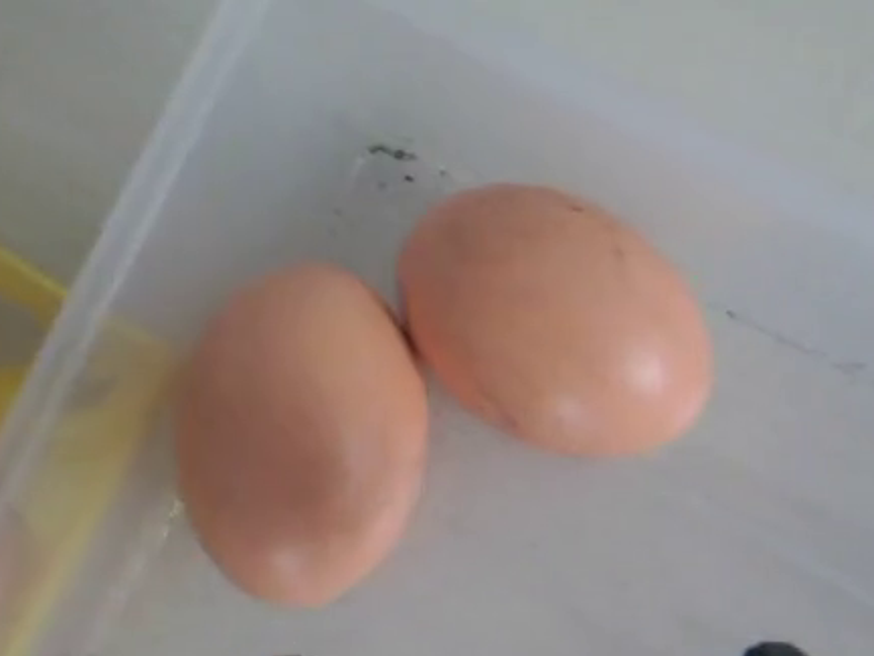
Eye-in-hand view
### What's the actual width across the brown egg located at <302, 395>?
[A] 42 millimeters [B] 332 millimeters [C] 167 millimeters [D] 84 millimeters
A

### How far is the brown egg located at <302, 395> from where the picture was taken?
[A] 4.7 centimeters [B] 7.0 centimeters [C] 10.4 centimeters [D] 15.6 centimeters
D

